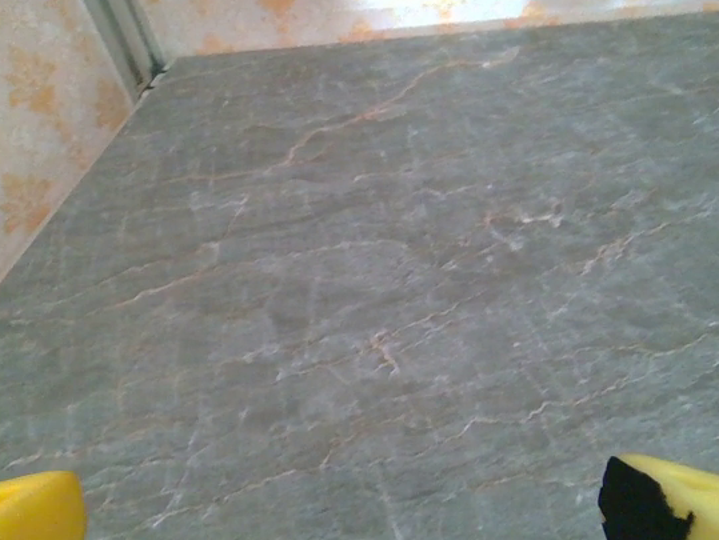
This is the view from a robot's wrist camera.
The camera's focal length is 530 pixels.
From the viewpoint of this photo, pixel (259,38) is 19 inches away.
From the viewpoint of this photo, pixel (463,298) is 9 inches away.
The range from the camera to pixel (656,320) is 8 inches.
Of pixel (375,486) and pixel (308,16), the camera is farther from pixel (308,16).
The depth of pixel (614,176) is 11 inches.
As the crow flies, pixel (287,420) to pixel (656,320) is 6 inches.
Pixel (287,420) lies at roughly 8 inches from the camera.
